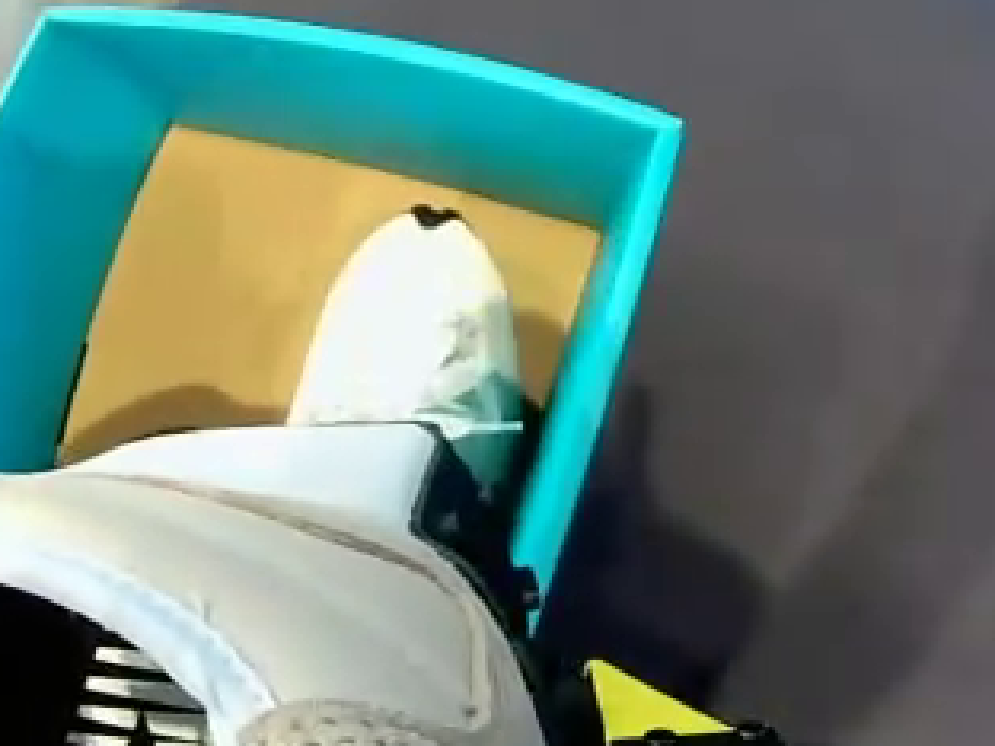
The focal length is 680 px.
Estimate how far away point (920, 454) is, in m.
0.366
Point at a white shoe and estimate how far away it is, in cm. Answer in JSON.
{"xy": [416, 342], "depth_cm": 27.0}
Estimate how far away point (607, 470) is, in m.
0.359
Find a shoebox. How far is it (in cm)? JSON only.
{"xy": [180, 176], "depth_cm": 34.5}
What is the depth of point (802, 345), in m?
0.365
